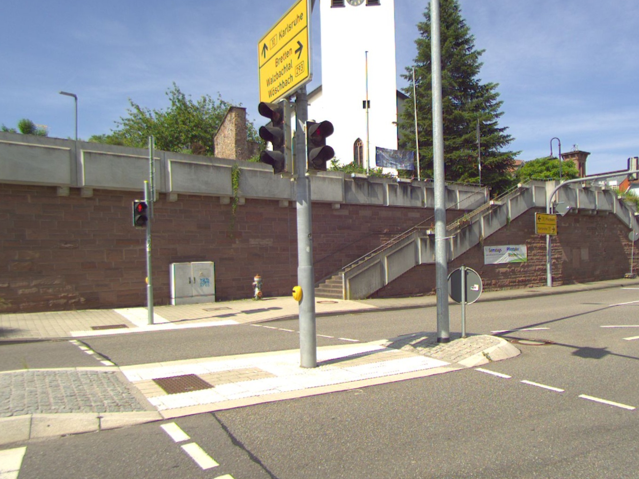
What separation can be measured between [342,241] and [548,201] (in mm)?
11611

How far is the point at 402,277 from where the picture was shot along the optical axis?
59.4 ft

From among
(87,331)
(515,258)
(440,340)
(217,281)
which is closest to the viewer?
(440,340)

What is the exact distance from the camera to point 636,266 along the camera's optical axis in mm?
31253

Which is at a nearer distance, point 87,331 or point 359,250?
point 87,331

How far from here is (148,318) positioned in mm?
11555

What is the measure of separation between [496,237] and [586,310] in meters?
9.62

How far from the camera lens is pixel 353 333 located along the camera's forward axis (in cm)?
863

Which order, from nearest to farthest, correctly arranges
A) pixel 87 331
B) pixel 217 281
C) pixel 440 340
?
1. pixel 440 340
2. pixel 87 331
3. pixel 217 281

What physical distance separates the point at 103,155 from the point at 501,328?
11.7 m

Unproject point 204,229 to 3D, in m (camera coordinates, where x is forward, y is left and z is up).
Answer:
(16.01, 3.96, 0.33)

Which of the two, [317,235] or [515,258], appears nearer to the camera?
[317,235]

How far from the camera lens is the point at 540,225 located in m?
22.8

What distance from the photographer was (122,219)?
14.3 m

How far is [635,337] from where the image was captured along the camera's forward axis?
27.4ft

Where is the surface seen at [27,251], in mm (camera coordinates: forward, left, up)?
(12702, 7947, -332)

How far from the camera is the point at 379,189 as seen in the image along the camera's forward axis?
68.8ft

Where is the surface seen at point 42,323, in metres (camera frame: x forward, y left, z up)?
(10.67, 6.36, -1.86)

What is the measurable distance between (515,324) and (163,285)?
10664 mm

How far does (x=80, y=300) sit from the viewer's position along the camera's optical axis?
44.3ft

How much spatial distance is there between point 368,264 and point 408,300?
2.02m

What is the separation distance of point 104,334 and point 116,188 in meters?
6.14

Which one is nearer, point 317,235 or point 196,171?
point 196,171
